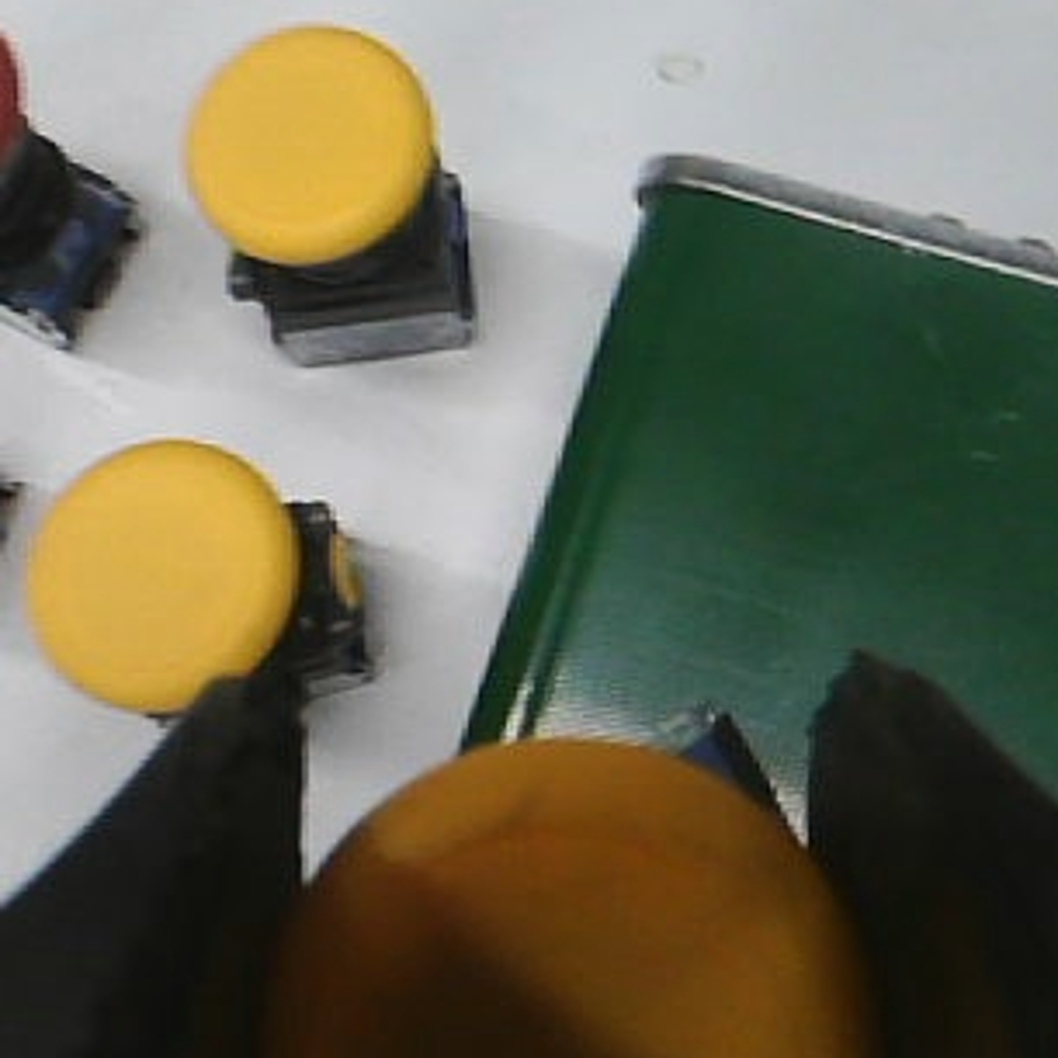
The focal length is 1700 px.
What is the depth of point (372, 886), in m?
0.107
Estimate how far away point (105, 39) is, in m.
0.343
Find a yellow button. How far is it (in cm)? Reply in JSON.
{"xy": [164, 556], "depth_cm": 23.8}
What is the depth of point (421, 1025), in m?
0.103
